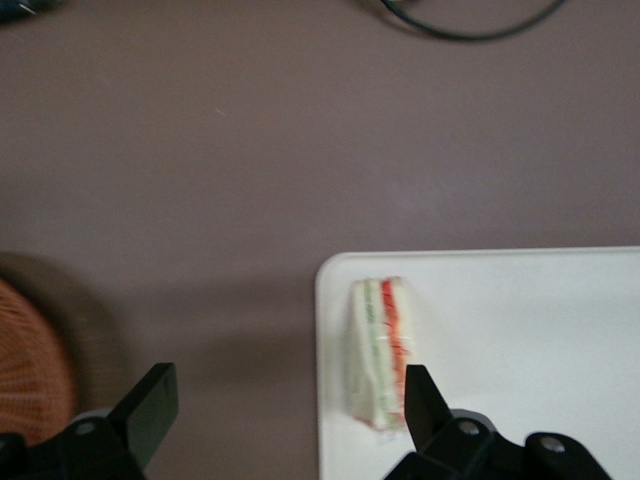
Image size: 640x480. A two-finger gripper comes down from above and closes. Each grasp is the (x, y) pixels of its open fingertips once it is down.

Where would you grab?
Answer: [[340, 370], [409, 368]]

